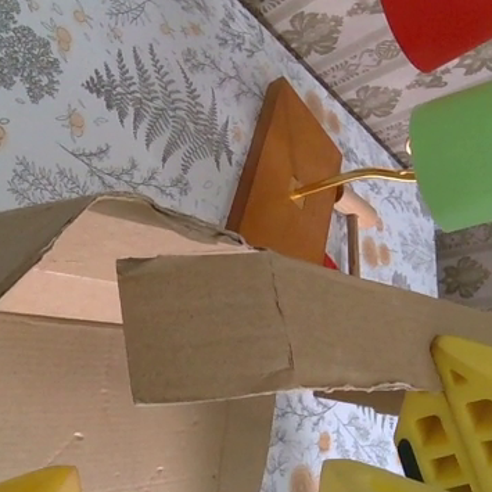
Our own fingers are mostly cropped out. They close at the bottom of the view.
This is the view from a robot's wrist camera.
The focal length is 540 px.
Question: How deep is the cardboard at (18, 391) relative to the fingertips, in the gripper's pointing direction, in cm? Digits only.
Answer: 15.3

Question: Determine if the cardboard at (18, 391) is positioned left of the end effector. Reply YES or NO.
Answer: YES.

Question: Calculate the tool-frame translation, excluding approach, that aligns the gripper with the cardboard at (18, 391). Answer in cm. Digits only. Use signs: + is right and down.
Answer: -9.0, 9.2

